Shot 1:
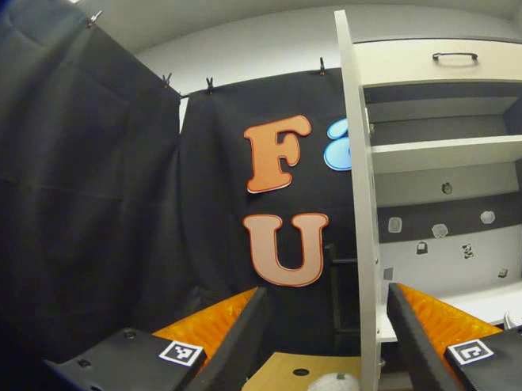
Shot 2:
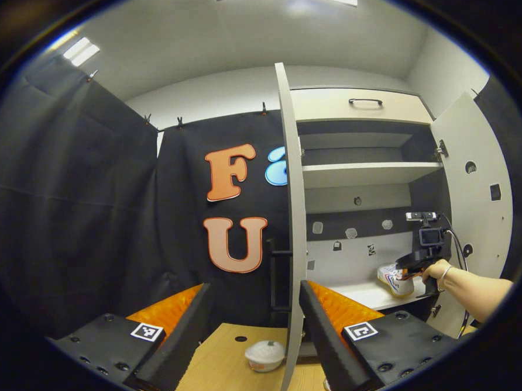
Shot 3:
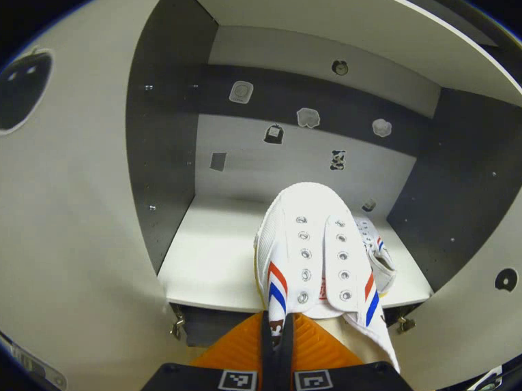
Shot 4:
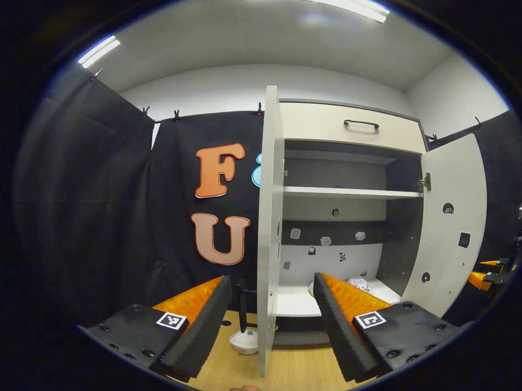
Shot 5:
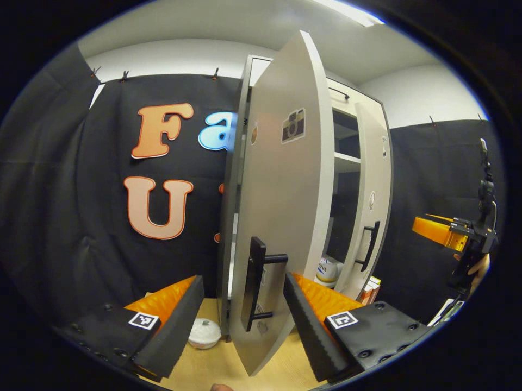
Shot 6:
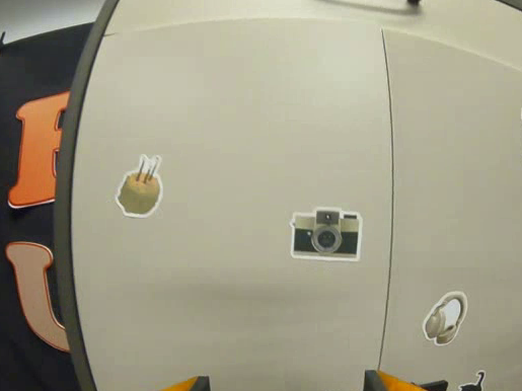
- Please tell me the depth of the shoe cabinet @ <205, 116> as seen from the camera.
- 248 mm
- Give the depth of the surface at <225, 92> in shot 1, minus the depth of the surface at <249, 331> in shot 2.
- 457 mm
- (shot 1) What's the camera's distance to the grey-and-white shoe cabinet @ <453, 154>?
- 477 mm
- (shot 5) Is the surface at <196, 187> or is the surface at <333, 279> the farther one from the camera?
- the surface at <196, 187>
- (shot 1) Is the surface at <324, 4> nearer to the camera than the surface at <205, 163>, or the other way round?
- the surface at <205, 163>
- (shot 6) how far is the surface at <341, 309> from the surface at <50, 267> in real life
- 661 mm
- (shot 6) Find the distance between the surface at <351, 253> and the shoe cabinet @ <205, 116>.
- 167 mm
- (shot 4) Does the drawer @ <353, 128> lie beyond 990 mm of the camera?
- no
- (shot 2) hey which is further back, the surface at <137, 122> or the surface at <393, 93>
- the surface at <137, 122>
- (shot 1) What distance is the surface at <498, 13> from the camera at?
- 877 mm
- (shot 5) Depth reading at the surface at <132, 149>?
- 582 mm
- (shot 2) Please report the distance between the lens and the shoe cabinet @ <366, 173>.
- 531 mm
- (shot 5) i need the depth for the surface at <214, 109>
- 705 mm
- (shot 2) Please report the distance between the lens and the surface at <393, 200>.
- 688 mm
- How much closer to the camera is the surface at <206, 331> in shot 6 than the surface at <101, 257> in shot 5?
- 279 mm
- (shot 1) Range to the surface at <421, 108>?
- 569 mm
